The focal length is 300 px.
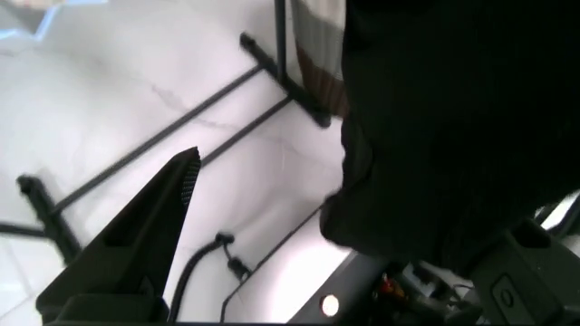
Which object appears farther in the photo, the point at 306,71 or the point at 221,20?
the point at 221,20

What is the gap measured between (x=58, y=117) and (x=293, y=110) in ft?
2.175

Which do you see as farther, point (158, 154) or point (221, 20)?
point (221, 20)

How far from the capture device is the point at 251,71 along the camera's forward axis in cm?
89.2

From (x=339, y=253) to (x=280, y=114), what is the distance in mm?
480

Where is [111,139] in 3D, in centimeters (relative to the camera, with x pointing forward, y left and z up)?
(81.3, 48.5, 7.4)

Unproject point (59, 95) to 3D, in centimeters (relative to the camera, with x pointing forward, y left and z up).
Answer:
(83.8, 65.3, 20.3)

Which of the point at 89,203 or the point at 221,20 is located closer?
the point at 89,203

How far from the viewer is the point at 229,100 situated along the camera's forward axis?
861 millimetres

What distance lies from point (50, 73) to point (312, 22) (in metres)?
0.786

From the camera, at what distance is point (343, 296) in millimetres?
463

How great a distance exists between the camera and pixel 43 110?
2.700ft

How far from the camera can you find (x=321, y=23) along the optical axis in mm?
577

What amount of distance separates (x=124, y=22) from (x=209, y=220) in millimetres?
689

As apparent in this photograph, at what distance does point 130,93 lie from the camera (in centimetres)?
85.6

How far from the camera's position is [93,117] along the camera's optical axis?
82.8cm

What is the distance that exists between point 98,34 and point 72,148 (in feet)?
1.208

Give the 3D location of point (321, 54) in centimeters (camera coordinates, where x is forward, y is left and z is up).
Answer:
(65.6, -7.9, 24.9)

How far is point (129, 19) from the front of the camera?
91.6 cm

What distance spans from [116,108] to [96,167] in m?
0.182

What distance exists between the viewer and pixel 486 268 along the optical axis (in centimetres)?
21.0
